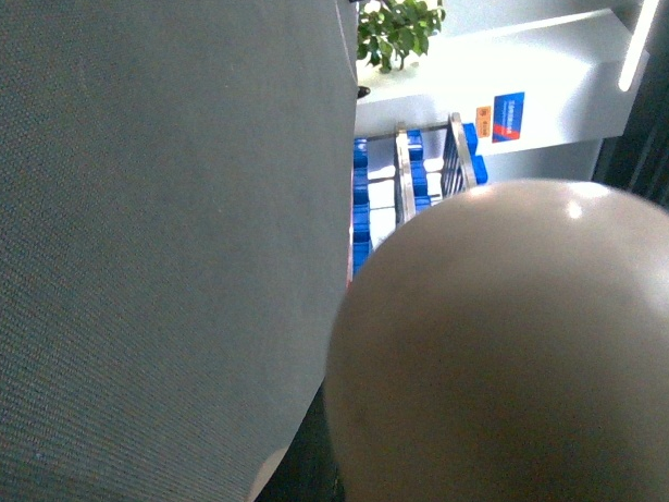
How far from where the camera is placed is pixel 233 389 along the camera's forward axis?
0.320 metres

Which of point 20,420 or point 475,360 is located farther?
point 20,420

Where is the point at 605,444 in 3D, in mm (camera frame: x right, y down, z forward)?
(35, 25, 54)

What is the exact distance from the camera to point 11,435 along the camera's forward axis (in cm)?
15.7

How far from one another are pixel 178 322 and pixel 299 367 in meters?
0.242

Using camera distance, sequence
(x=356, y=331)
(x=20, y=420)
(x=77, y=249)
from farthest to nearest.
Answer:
(x=77, y=249) → (x=20, y=420) → (x=356, y=331)

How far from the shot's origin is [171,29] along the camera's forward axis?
29.7cm

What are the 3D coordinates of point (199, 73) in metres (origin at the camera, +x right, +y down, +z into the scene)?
(-0.101, -0.133, 0.332)

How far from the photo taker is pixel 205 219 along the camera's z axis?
31.1 cm

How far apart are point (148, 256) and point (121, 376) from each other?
66 mm

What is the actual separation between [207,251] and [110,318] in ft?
0.349

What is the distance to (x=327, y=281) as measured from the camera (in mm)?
676

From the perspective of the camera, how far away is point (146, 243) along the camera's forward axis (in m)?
0.242

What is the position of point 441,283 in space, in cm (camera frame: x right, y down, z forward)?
(1.6, 0.5, 6.6)

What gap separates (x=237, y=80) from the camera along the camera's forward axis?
409mm

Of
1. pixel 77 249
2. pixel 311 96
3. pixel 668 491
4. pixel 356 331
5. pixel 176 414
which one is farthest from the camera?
pixel 311 96

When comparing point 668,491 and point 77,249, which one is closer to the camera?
point 668,491

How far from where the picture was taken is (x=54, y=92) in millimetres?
194

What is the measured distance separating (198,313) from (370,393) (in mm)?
238

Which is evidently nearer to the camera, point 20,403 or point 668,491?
point 668,491

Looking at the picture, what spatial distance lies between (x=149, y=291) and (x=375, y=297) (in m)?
0.200

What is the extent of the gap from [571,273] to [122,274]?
21.2cm

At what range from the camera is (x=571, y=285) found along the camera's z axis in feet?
0.196
